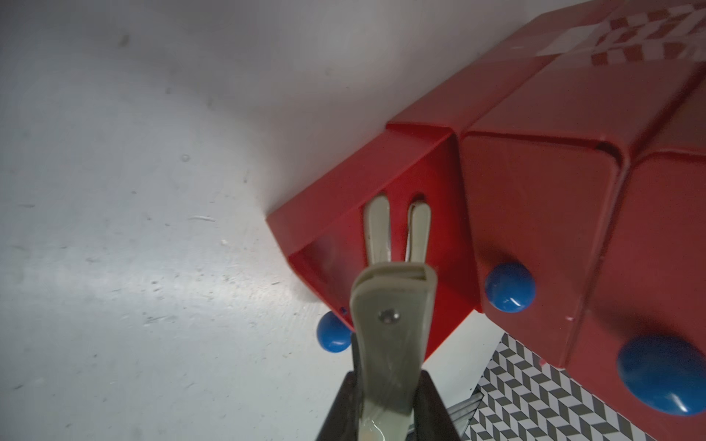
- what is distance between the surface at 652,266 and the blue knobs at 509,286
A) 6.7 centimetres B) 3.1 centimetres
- A) 6.7 centimetres
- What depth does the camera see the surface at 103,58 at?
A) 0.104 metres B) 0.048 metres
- A) 0.104 metres
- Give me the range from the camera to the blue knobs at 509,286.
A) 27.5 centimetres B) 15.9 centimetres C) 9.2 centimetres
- B) 15.9 centimetres
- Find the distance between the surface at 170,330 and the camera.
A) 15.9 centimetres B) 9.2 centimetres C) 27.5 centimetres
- A) 15.9 centimetres
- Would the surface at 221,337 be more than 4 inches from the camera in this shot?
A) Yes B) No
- A) Yes
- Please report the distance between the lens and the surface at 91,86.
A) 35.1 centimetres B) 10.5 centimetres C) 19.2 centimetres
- B) 10.5 centimetres
